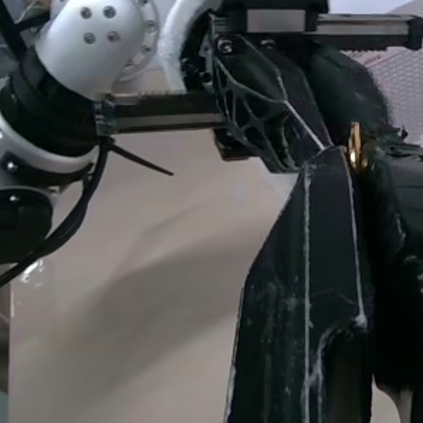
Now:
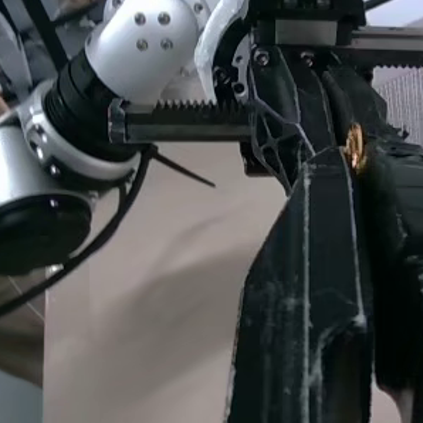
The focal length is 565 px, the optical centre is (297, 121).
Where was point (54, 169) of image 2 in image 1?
[11, 165]
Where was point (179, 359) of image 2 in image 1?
[144, 354]
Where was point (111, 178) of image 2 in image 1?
[69, 171]
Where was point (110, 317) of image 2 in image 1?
[76, 315]
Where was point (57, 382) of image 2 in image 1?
[24, 380]
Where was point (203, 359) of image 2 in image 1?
[167, 353]
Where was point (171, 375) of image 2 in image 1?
[135, 369]
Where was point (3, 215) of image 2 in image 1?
out of view
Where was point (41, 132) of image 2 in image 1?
out of view
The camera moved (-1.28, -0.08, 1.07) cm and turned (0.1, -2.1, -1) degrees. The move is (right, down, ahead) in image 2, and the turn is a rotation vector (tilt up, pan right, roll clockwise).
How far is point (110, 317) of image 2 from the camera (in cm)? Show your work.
Match in image 1: (76, 315)
Lens distortion: small
Corrected for the turn = (76, 315) rotated by (-0.1, 2.1, 1) degrees = (96, 310)
Parallax in x = 96 - 110 = -14 px
Pixels from centre = 96 - 297 = -201 px
Depth = (focal length * move right - pixels from centre * move ahead) / parallax = (565 * (-1.28) - (-201) * 1.07) / (-14) = (-723.2 - (-215.07)) / (-14) = -508.13 / (-14) = 36.3 cm
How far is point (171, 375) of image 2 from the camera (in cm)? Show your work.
Match in image 1: (135, 369)
Lens distortion: small
Corrected for the turn = (135, 369) rotated by (-0.1, 2.1, 1) degrees = (153, 365)
Parallax in x = 153 - 171 = -18 px
Pixels from centre = 153 - 297 = -144 px
Depth = (focal length * move right - pixels from centre * move ahead) / parallax = (565 * (-1.28) - (-144) * 1.07) / (-18) = (-723.2 - (-154.08)) / (-18) = -569.12 / (-18) = 31.6 cm
